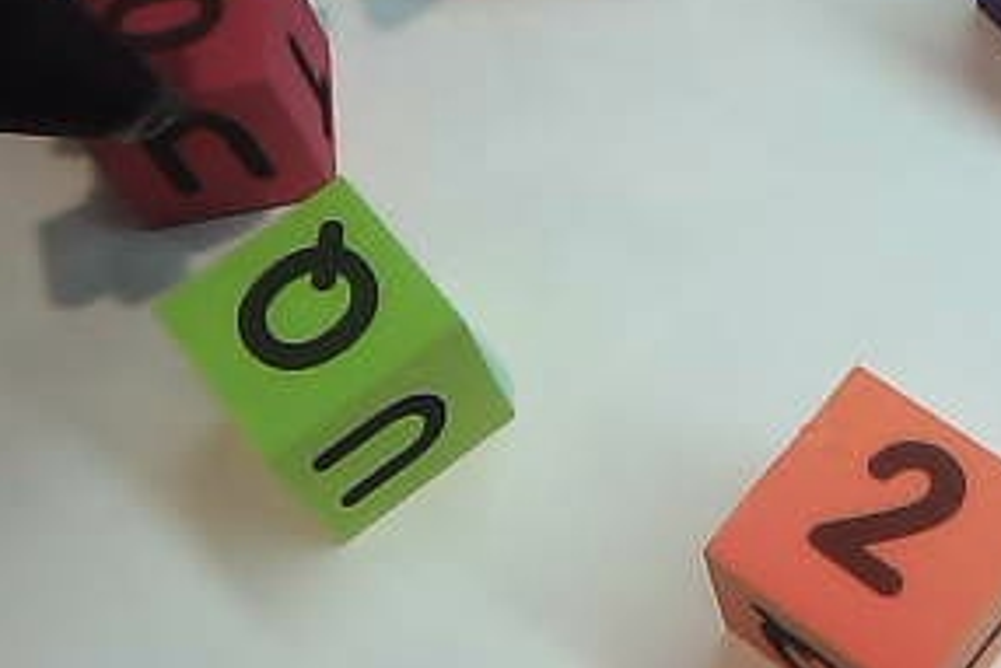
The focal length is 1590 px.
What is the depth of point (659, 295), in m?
0.39
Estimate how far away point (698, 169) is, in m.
0.41
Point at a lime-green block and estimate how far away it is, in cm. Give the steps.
Position in the image: (316, 327)
Edge pixels: (248, 238), (431, 477)
Span in pixels = √((431 - 248)² + (477 - 238)²) = 301 px
Physical span ≈ 6.8 cm
Distance from the camera = focal length · physical span / span in pixels = 1590 · 6.8 / 301 = 35.9 cm
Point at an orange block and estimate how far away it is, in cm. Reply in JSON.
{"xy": [883, 561], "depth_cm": 30.2}
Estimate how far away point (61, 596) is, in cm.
37.7
